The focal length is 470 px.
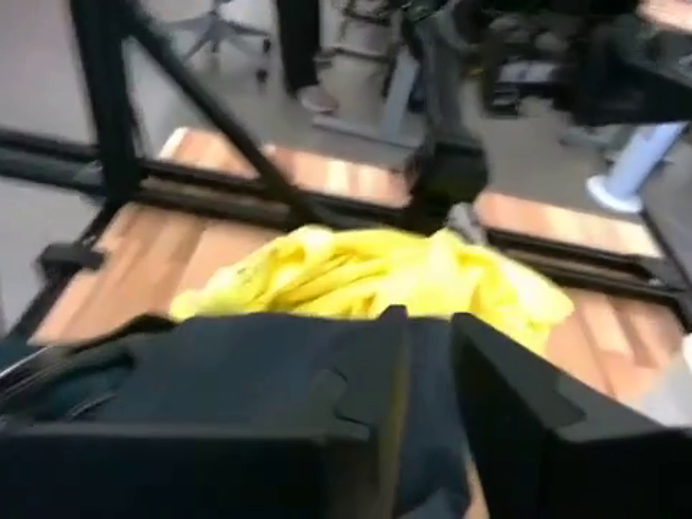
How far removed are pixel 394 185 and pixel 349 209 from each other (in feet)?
0.404

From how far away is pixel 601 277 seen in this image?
60.9 centimetres

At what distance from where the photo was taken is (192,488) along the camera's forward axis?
36 millimetres

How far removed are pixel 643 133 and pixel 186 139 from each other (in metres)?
2.200

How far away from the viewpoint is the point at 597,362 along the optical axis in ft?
1.700

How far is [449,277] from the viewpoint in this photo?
1.394ft

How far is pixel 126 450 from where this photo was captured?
35 millimetres

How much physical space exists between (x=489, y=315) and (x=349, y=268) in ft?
0.468

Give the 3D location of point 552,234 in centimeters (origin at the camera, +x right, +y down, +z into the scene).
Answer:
(31.1, -3.8, 68.0)

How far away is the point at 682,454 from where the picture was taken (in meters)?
0.035

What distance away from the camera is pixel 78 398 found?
0.217 metres

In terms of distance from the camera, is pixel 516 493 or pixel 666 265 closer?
pixel 516 493

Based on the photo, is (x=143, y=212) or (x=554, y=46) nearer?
(x=554, y=46)

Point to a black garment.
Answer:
(265, 376)

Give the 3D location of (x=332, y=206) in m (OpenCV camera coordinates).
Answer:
(-0.017, -0.069, 0.613)

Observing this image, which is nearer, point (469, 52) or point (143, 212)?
point (469, 52)

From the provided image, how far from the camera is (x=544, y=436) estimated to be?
58mm

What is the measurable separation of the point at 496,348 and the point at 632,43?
0.934ft
